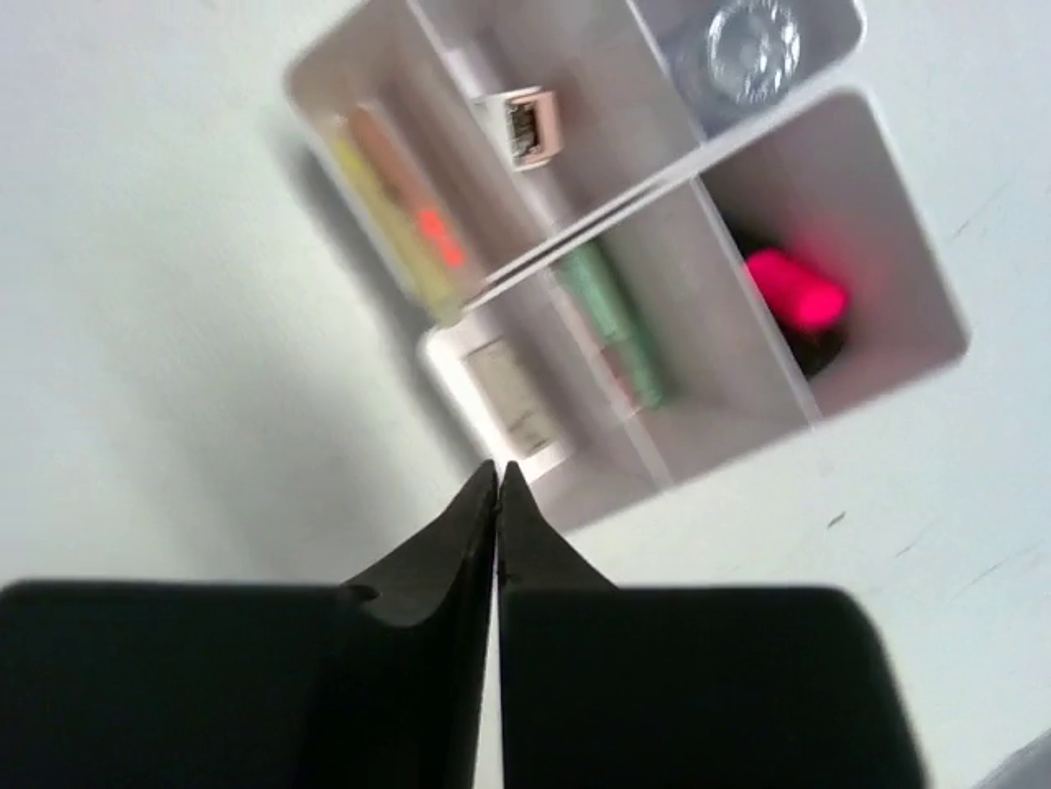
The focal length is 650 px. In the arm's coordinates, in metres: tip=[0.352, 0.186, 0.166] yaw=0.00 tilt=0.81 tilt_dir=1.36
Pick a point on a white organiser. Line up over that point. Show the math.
White organiser: at (805, 171)
Spot straight below the gripper: (439, 407)
Error right in the picture ≈ 0.115 m
Error up in the picture ≈ 0.089 m
Picture right, in the arm's axes = (cos(yaw), sin(yaw)) = (cos(0.00), sin(0.00)) = (1.000, 0.000)
Picture up, in the arm's axes = (-sin(yaw), cos(yaw)) = (0.000, 1.000)
Move = error right × picture right + error up × picture up = 0.115 × (1.000, 0.000) + 0.089 × (0.000, 1.000) = (0.115, 0.089) m
Target = tip + move = (0.352, 0.186) + (0.115, 0.089) = (0.467, 0.275) m
Distance to move = √(0.115² + 0.089²) = 0.145 m
Already lined up (within 0.02 m)? 0.145 ≥ 0.02, so no
